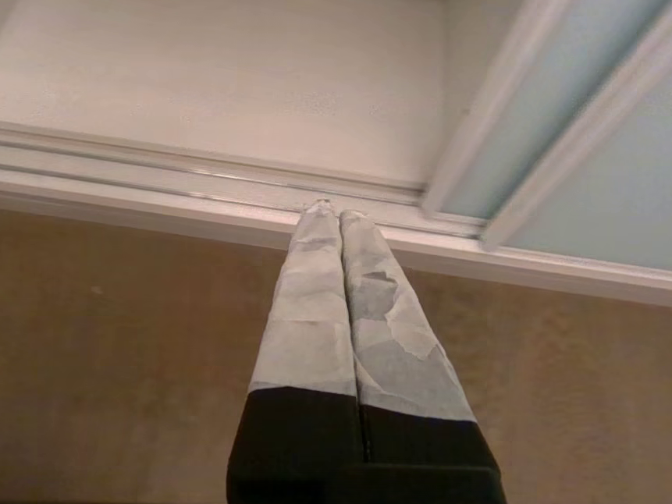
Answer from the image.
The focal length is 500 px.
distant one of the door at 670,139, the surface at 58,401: surface at 58,401
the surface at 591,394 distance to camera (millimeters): 754
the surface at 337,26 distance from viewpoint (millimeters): 880
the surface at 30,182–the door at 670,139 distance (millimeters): 783
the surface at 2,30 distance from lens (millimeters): 786
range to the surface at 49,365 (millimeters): 653
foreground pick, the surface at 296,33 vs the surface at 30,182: surface at 30,182
